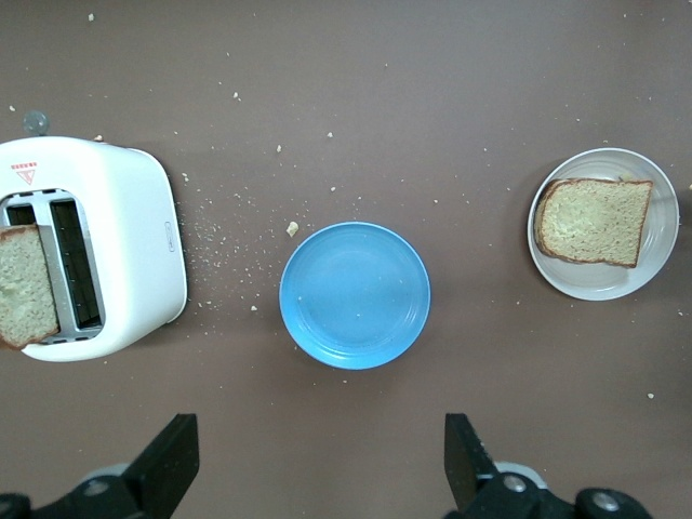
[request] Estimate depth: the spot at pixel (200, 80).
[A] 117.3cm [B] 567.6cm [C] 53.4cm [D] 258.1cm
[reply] [C]
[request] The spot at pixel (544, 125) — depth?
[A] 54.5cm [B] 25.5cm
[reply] [A]
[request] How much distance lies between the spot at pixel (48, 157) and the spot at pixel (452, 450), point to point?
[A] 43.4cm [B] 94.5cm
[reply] [A]
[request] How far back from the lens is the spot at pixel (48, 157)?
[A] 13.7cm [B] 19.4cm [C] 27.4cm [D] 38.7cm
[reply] [D]
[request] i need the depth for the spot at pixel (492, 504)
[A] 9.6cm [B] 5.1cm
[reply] [A]
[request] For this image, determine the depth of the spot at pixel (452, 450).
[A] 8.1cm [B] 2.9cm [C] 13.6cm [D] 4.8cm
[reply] [C]
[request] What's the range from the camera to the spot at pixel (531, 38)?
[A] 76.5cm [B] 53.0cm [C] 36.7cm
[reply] [B]
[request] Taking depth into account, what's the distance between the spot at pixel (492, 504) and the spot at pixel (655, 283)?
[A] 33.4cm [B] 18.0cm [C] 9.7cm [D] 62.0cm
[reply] [D]
